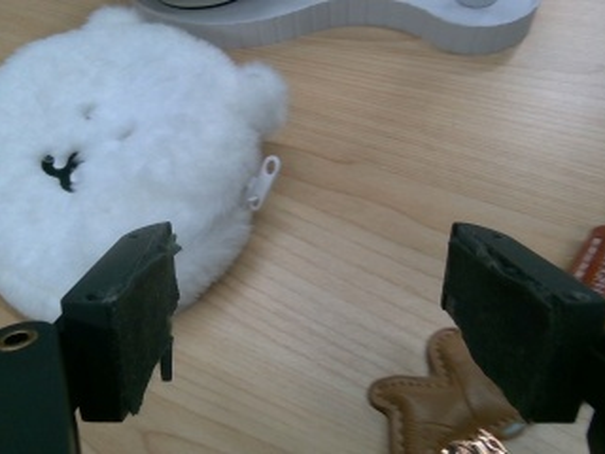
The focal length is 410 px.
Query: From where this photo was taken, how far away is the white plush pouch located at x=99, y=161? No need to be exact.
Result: 6 inches
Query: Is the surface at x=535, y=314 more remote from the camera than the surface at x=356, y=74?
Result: no
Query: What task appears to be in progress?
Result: Possibly reaching for a tabletop item.
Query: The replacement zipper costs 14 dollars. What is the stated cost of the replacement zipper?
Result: The replacement zipper costs 14 dollars.
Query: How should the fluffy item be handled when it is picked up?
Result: It should be grasped gently around its soft body, without pulling on the zipper tab.
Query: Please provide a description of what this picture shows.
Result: Two dark gripper fingers extend over a light wood-grain surface holding a white fluffy pouch with a bear-like face, a brown leather-like item with stitched edges, and a grey object at the top edge.
